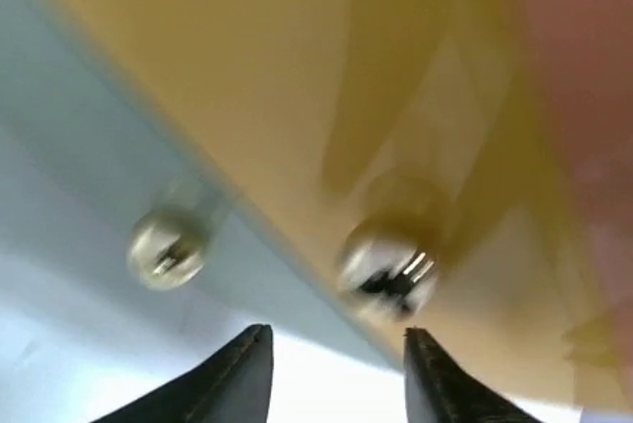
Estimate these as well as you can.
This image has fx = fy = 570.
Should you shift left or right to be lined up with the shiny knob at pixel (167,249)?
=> Left, as far as I can tell.
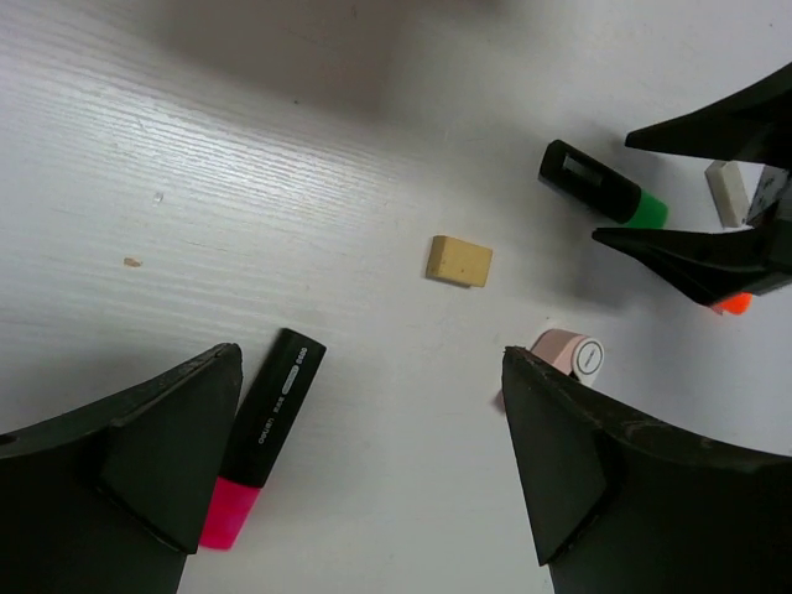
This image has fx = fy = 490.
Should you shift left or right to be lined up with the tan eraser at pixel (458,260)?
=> Right, as far as I can tell.
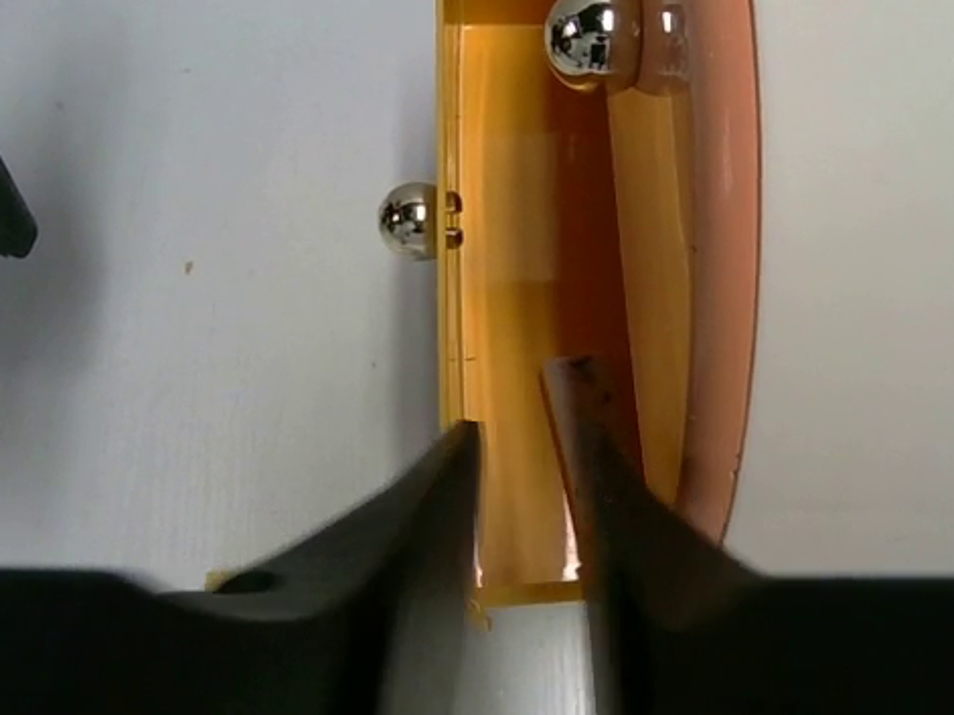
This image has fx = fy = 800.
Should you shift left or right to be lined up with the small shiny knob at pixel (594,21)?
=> Right, as far as I can tell.
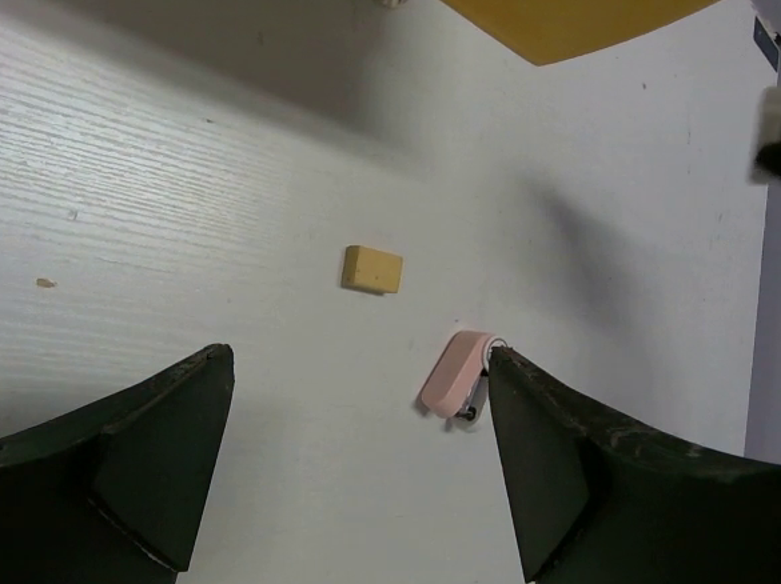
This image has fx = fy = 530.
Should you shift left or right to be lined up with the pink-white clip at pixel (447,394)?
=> Right, as far as I can tell.
